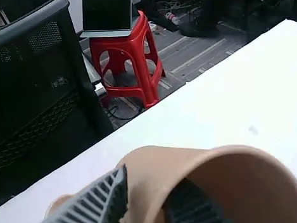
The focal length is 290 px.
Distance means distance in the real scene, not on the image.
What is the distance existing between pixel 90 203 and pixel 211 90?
46.3cm

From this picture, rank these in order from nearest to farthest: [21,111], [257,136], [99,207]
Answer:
[99,207] → [257,136] → [21,111]

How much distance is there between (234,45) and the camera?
6.245ft

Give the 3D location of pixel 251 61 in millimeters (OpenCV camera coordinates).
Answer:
(205, -99, 578)

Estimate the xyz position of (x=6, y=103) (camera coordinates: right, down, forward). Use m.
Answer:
(-0.290, -0.016, 0.582)

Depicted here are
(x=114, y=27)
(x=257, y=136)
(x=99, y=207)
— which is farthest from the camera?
(x=114, y=27)

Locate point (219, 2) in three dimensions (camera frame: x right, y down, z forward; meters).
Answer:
(0.466, -0.708, 1.898)

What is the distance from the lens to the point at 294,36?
24.06 inches

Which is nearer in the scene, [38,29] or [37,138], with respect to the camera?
[38,29]

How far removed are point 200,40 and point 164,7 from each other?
562 millimetres

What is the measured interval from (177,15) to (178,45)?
37.2cm

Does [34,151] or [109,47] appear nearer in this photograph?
[34,151]

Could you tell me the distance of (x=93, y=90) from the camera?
29.97 inches

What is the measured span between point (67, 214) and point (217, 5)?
200.8 centimetres

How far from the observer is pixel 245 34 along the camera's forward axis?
195.7cm

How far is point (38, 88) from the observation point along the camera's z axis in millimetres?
618

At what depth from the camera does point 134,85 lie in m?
1.672

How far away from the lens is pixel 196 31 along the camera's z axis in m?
2.049

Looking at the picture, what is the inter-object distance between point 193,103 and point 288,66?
19.4 cm

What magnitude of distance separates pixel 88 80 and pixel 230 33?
1.540 m

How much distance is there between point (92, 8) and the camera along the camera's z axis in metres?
1.361

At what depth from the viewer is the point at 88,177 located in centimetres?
44.3

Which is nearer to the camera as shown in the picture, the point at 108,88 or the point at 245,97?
the point at 245,97
